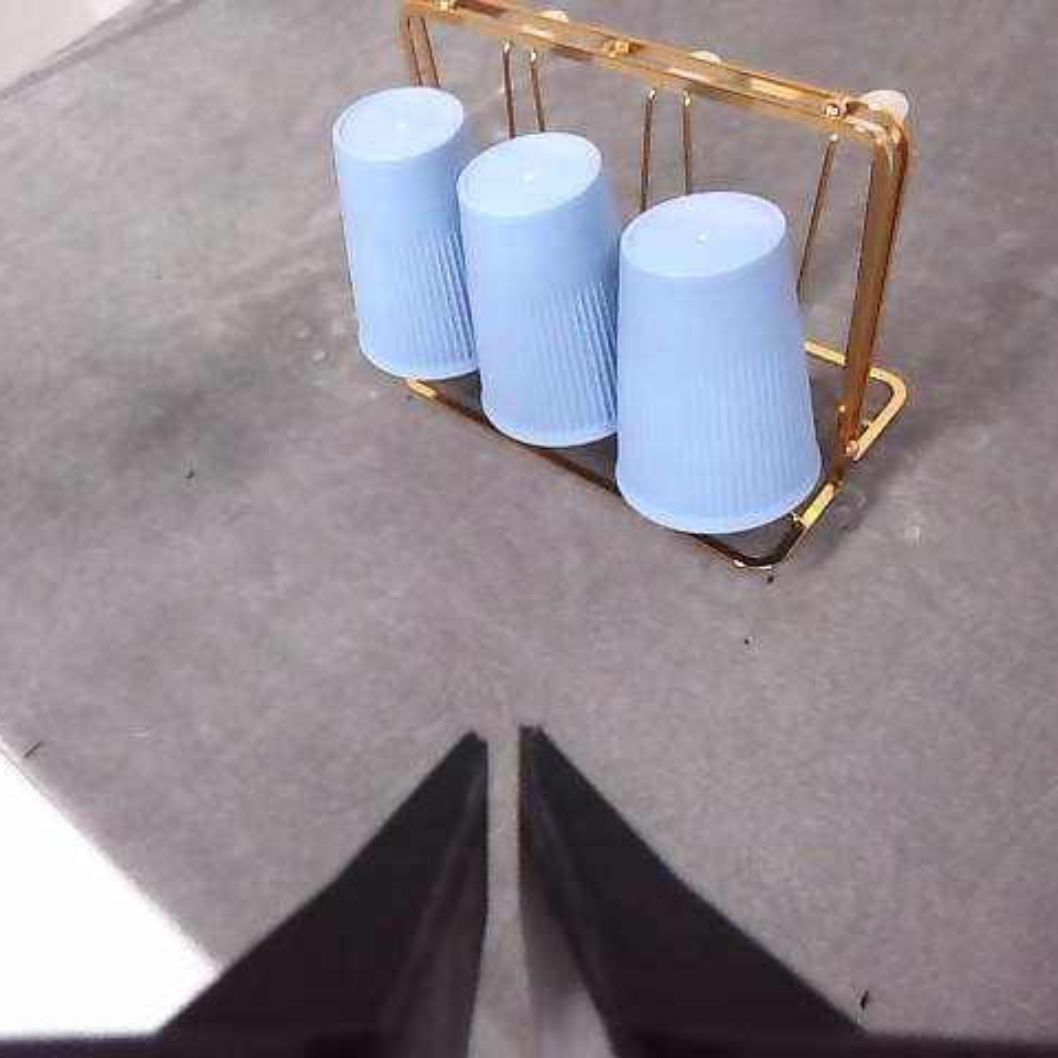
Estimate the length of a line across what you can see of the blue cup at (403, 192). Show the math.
Actual size ≈ 12.3 cm
Opposite edges: (402, 89), (405, 375)
Size in the image = sqrt((405 - 402)^2 + (375 - 89)^2) = 286 px
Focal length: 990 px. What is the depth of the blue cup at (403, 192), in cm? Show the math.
Distance from the camera = focal length * actual size / size in the image = 990 * 12.3 / 286 = 42.6 cm
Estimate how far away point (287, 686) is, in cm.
43.5
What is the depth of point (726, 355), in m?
0.342
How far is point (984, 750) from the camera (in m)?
0.364
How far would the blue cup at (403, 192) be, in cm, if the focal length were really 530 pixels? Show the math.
Distance from the camera = focal length * actual size / size in the image = 530 * 12.3 / 286 = 22.8 cm
